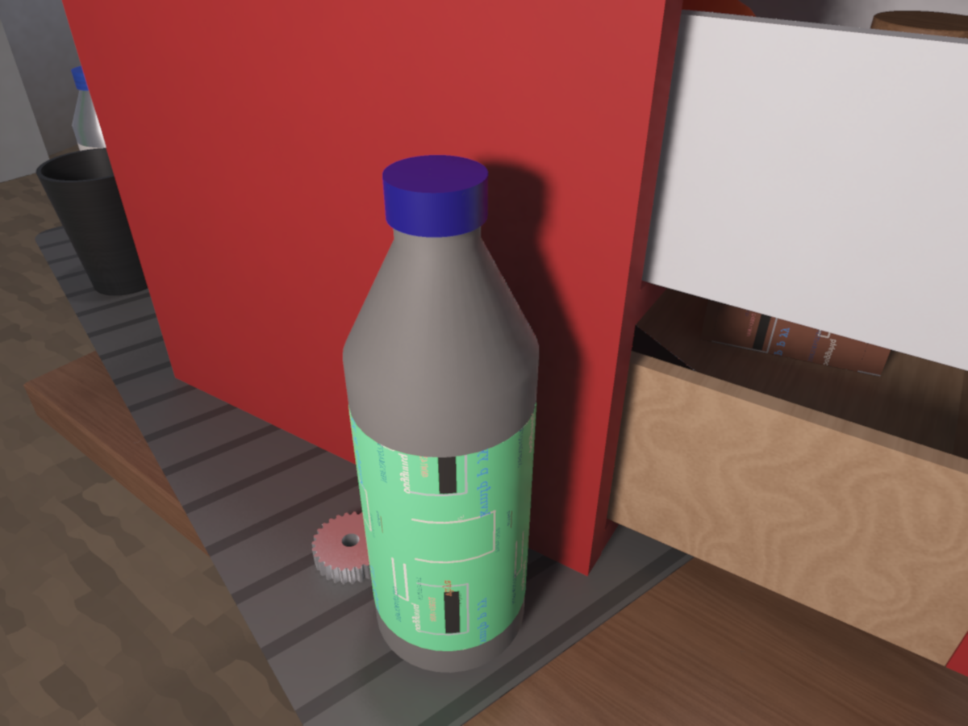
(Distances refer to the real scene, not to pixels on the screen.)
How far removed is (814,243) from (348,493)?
25.1 centimetres

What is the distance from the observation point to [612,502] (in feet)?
1.096

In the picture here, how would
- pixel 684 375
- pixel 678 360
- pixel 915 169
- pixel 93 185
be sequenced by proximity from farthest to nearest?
pixel 93 185 → pixel 678 360 → pixel 684 375 → pixel 915 169

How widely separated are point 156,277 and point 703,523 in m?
0.317

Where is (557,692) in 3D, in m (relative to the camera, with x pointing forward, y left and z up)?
(0.287, -0.029, -0.131)

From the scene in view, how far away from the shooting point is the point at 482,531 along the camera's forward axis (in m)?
0.249

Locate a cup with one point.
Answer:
(94, 219)

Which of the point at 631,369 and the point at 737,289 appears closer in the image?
the point at 737,289

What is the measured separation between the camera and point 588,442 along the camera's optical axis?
0.290 meters

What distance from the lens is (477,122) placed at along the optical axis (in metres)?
0.244

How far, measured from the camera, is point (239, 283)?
0.366m

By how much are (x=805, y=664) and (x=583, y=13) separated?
0.263 m

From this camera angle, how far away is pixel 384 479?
238 millimetres

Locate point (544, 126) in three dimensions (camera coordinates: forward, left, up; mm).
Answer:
(231, -20, 76)

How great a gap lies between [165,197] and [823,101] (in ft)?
0.990

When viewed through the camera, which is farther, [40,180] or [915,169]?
[40,180]

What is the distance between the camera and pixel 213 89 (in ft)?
1.004

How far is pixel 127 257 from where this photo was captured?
20.61 inches
